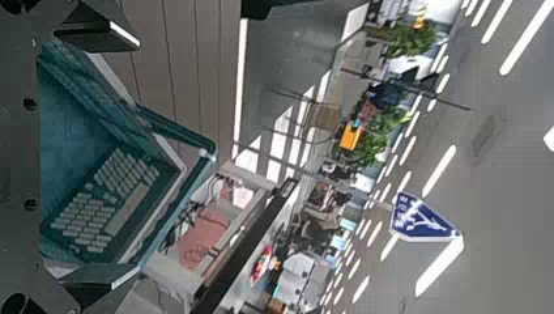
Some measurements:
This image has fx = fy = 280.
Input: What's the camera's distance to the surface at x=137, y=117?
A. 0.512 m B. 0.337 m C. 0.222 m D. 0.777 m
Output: B
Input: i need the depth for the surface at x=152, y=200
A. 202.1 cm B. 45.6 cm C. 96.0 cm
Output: B
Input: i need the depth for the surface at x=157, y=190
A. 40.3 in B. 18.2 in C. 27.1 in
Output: B
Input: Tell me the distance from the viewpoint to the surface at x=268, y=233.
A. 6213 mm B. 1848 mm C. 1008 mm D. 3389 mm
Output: B
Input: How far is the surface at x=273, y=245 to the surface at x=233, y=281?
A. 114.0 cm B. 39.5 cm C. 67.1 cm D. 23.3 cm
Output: C
